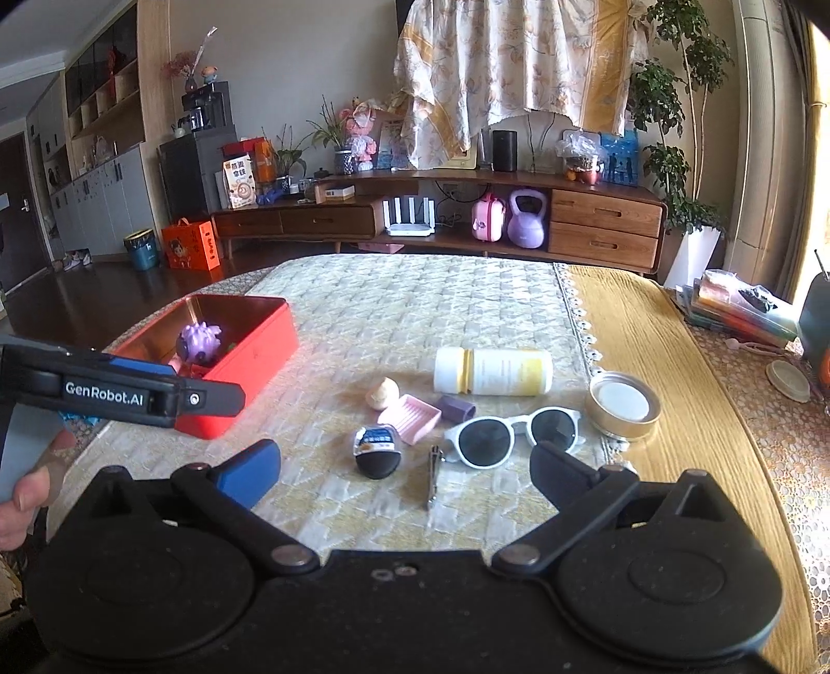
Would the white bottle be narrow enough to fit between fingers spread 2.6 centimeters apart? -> No.
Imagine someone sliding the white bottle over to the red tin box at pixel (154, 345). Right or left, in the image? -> Left.
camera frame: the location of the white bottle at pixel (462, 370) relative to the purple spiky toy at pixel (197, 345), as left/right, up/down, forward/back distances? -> Right 29.8 centimeters, down 2.6 centimeters, back 5.8 centimeters.
